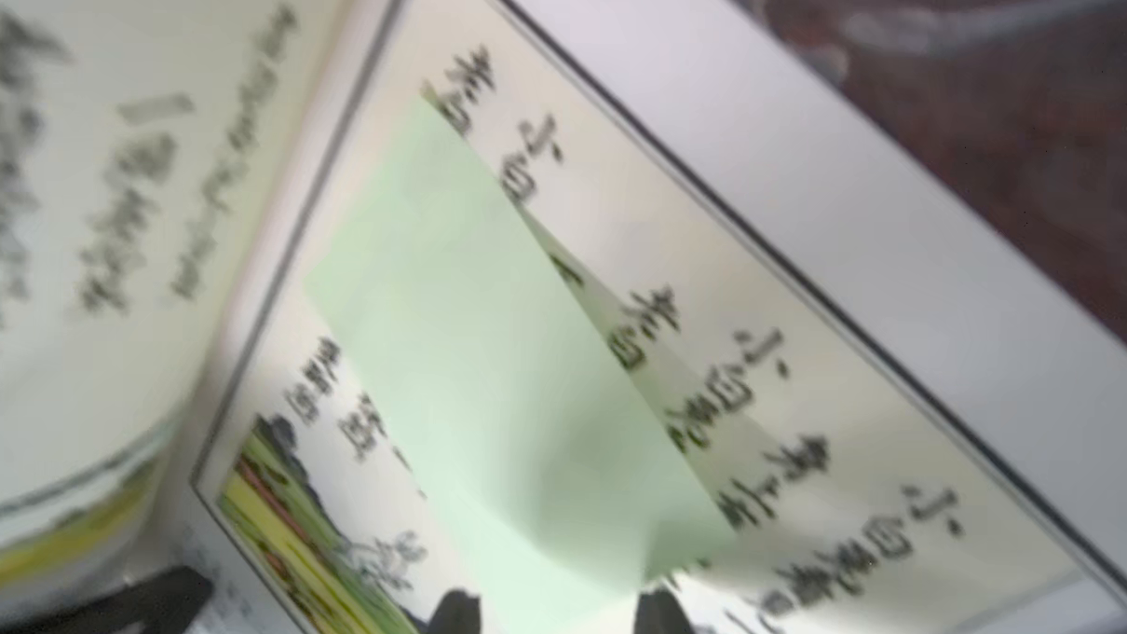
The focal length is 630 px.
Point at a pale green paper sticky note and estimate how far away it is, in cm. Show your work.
Pixel: (573, 504)
Edges: (357, 198), (626, 596)
Apparent size = sqrt((626 - 357)**2 + (596 - 198)**2) = 480 px
Real size ~ 8.2 cm
Depth = focal length * real size / apparent size = 630 * 8.2 / 480 = 10.8 cm
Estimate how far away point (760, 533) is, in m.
0.10
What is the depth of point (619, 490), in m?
0.11
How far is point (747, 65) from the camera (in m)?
0.08
